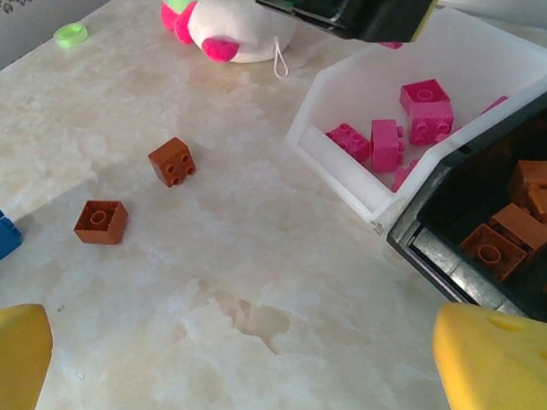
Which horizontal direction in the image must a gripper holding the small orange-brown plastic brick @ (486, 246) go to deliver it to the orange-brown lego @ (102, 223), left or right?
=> Left.
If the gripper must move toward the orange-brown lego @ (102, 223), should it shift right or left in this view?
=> Left.
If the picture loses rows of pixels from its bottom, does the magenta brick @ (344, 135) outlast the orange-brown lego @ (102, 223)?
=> Yes.
